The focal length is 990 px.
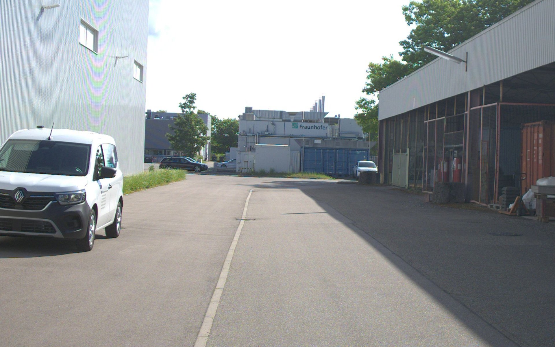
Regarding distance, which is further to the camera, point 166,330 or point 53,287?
point 53,287

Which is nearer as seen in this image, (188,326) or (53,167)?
(188,326)

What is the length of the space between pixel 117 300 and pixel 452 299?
3.55 m

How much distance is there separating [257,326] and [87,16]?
31.0 m

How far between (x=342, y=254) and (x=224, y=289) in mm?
4273

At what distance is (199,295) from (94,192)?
4019mm

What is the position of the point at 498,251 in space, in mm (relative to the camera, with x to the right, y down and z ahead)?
(3638, 1329, 16196)

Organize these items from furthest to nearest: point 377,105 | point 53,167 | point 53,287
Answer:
point 377,105, point 53,167, point 53,287

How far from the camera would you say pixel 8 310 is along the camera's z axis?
9249 mm

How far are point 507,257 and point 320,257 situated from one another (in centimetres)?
288

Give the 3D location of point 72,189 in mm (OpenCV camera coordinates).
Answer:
(-2881, 270, 14051)

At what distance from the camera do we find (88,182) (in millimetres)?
14487

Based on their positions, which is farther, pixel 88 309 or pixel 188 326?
pixel 88 309

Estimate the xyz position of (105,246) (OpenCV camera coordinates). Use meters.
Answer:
(-2.70, 1.20, 15.66)

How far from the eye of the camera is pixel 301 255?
50.6ft

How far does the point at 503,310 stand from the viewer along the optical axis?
9.94 meters

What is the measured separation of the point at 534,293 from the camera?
36.8 feet

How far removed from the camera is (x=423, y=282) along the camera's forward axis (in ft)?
39.7

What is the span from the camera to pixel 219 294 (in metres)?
11.1

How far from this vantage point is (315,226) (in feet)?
71.7

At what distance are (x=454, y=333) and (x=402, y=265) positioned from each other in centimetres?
532

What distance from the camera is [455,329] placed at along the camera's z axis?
29.0ft

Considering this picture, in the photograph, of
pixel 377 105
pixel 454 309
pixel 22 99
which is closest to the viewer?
pixel 454 309
